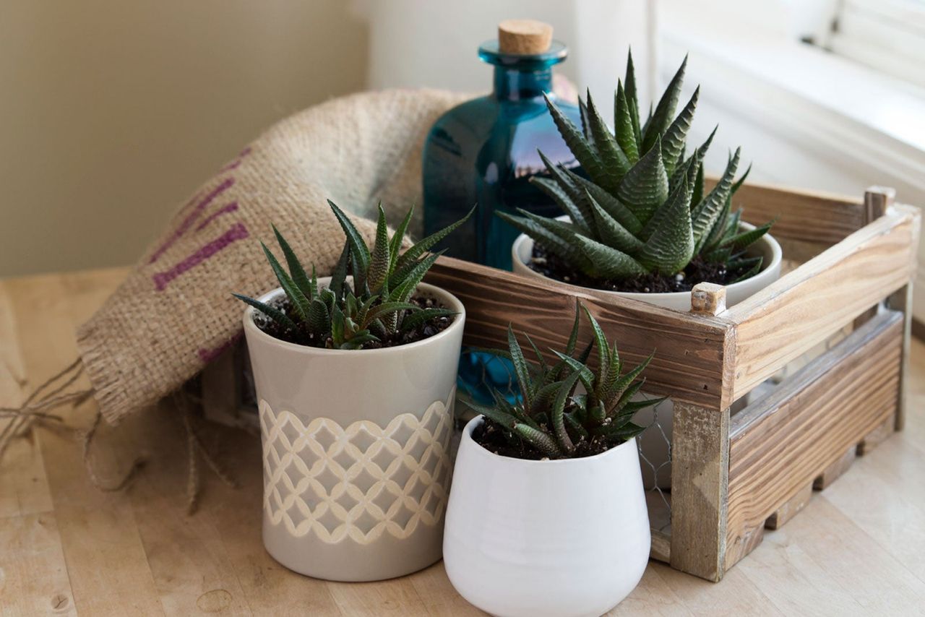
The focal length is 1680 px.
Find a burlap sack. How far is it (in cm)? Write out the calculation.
Location: (233, 227)
Opposite edges: (92, 379), (433, 91)
Size in pixels = sqrt((433 - 92)^2 + (379 - 91)^2) = 446 px
Actual size: about 25.2 cm
Distance from the camera = focal length * actual size / size in pixels = 1680 * 25.2 / 446 = 94.9 cm
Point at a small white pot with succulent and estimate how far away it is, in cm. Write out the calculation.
Location: (643, 219)
Opposite edges: (587, 97), (669, 482)
Size in pixels = sqrt((669 - 587)^2 + (482 - 97)^2) = 394 px
Actual size: about 20.6 cm
Distance from the camera = focal length * actual size / size in pixels = 1680 * 20.6 / 394 = 87.8 cm
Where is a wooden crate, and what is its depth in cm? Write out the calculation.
Location: (743, 355)
Opposite edges: (470, 344), (907, 333)
Size in pixels = sqrt((907 - 470)^2 + (344 - 333)^2) = 437 px
Actual size: about 22.9 cm
Distance from the camera = focal length * actual size / size in pixels = 1680 * 22.9 / 437 = 88.0 cm
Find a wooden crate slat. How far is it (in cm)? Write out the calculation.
Location: (618, 318)
Opposite edges: (425, 279), (730, 368)
Size in pixels = sqrt((730 - 425)^2 + (368 - 279)^2) = 318 px
Actual size: about 15.9 cm
Distance from the camera = focal length * actual size / size in pixels = 1680 * 15.9 / 318 = 84.0 cm
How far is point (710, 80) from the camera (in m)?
1.27
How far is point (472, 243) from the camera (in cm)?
100.7
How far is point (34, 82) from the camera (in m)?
1.26
